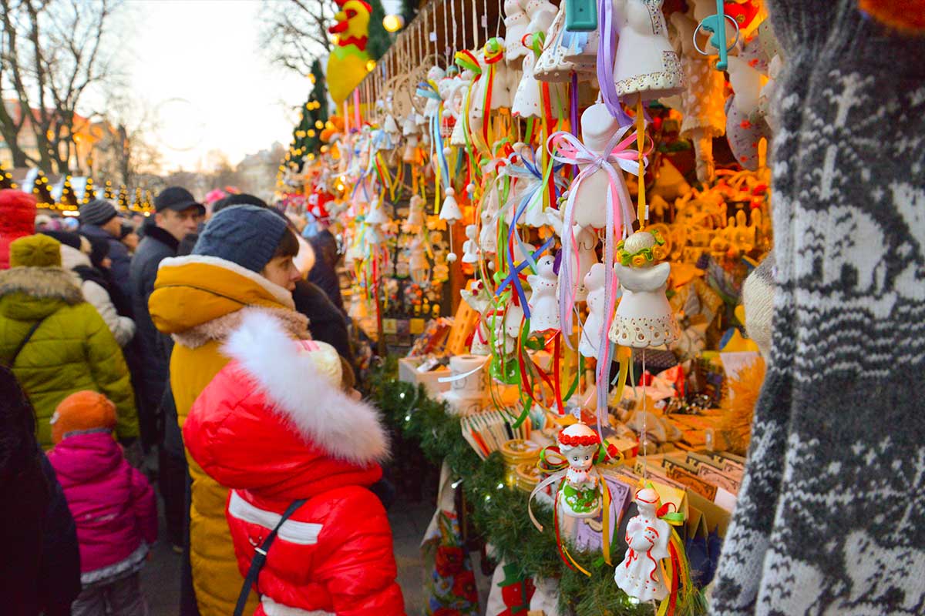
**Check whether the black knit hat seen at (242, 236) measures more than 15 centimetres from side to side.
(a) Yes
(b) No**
a

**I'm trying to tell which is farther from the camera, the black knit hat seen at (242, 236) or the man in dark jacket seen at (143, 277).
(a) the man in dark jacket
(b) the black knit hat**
a

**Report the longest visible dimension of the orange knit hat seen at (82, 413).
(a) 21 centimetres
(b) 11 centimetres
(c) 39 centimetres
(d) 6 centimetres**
a

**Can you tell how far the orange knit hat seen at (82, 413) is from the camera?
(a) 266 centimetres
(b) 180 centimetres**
a

